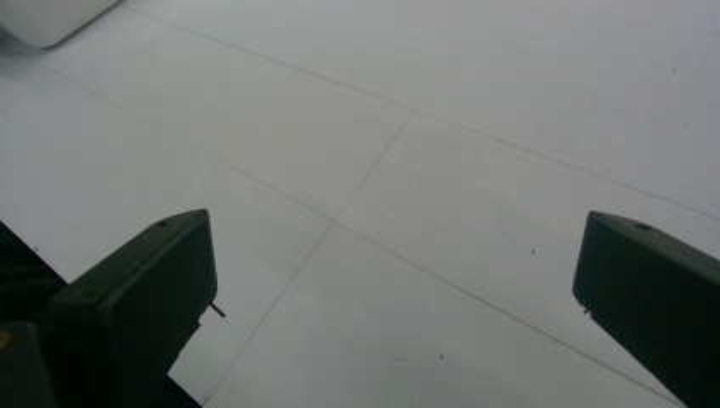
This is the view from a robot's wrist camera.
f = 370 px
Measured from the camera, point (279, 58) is 11.4 inches away.
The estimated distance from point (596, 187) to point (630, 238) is 5.6 inches.
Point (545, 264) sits 7.1 inches from the camera.
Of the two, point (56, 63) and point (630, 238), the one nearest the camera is point (630, 238).
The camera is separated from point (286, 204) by 8.6 inches.
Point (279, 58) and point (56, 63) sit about 8.4 inches from each other.
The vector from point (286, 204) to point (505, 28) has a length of 8.0 inches.
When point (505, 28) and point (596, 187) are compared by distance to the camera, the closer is point (596, 187).
